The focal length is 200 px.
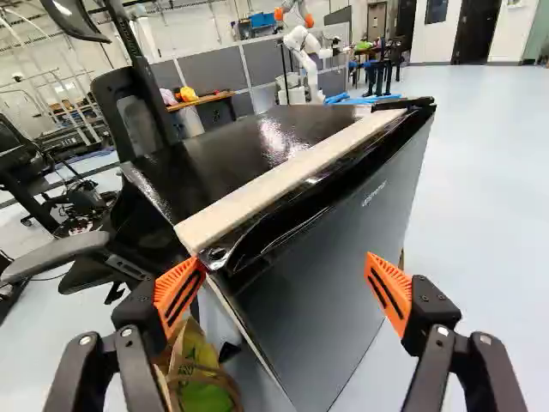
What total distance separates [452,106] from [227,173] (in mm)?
3759

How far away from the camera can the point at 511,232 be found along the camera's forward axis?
3.412 feet

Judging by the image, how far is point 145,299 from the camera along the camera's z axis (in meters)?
0.122

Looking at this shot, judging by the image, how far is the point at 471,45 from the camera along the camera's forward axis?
195.69 inches

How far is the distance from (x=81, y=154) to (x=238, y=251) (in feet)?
20.528

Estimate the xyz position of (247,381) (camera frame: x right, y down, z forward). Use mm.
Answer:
(-132, 610, 741)

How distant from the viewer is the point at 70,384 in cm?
7.9

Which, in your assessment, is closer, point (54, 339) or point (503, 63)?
point (54, 339)

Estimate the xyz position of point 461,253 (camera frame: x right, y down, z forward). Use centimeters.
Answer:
(88.1, 18.8, 99.5)

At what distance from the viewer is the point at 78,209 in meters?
1.717

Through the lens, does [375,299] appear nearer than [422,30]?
Yes

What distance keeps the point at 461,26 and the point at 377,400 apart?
820.0 centimetres

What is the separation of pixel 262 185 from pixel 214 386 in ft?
2.476

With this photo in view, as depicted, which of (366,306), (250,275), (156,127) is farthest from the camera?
(156,127)

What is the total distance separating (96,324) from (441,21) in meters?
9.020

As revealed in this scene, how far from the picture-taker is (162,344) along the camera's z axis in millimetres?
120

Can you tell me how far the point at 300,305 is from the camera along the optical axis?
0.247 m

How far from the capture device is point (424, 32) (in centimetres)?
579.0

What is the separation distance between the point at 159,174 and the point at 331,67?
383.2cm

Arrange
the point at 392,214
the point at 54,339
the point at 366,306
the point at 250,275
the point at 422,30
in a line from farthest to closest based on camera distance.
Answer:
the point at 422,30, the point at 54,339, the point at 366,306, the point at 392,214, the point at 250,275

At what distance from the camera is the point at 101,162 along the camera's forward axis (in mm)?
3901

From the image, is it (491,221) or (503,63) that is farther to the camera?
(503,63)

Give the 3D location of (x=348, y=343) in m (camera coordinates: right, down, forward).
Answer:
(0.159, 0.314, 0.496)
